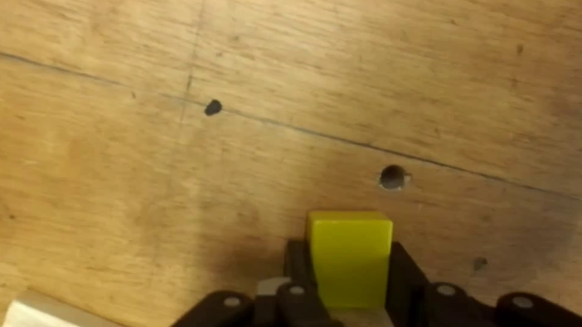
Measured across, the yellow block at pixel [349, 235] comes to 2.7 centimeters.
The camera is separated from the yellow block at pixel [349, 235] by 15.3 centimeters.
